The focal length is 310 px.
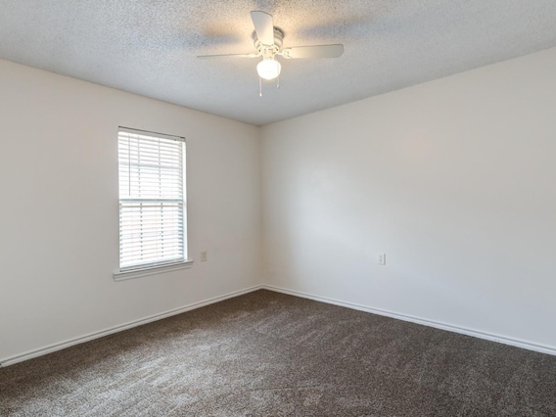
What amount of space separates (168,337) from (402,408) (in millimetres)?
2121

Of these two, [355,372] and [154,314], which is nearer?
[355,372]

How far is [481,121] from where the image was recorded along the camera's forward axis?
300 centimetres

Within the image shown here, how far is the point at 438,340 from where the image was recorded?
2.98m

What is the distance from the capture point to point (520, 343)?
2831 millimetres

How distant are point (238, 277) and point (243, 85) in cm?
262

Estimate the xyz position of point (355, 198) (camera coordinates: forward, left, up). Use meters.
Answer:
(3.88, -0.94, 0.12)

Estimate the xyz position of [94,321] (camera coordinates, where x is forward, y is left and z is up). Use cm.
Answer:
(299, 180, -111)

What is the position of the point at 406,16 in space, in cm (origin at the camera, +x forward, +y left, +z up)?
(214, -86, 129)

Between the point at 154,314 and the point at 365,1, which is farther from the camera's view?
the point at 154,314

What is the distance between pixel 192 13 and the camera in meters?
2.00

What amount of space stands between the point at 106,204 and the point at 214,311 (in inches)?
69.6

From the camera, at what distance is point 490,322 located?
117 inches

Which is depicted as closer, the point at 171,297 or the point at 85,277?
the point at 85,277

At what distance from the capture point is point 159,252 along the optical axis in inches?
141

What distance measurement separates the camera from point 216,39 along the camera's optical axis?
7.64 feet

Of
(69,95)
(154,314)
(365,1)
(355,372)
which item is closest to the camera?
(365,1)

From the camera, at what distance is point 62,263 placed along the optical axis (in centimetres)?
278

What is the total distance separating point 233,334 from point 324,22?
2.82 metres

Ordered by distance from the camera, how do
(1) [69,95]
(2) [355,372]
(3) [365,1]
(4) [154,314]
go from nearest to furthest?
(3) [365,1], (2) [355,372], (1) [69,95], (4) [154,314]

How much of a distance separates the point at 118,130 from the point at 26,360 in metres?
2.24

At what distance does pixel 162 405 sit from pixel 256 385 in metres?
0.63

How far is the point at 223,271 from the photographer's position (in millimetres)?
4298
